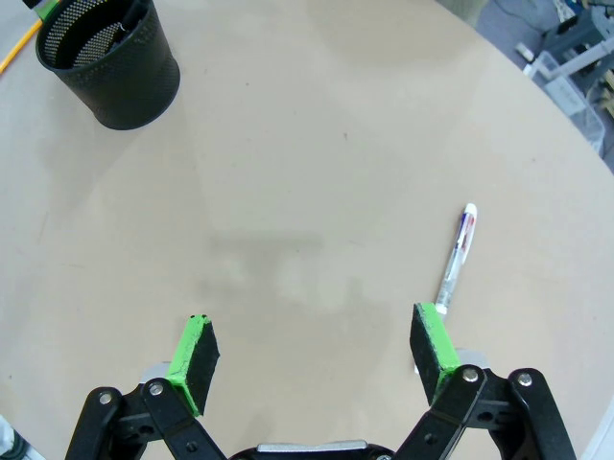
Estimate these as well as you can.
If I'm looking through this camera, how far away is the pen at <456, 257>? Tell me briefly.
25.4 centimetres, roughly.
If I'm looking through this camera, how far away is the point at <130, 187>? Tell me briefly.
23.2 centimetres, roughly.
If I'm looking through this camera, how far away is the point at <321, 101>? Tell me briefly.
25.8 centimetres, roughly.
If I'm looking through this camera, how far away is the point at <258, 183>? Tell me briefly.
24.6 centimetres, roughly.
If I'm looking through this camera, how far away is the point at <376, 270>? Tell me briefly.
25.2 centimetres, roughly.
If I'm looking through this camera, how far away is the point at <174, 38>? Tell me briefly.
24.6 centimetres, roughly.
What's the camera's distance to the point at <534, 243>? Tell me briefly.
Around 27.5 centimetres.
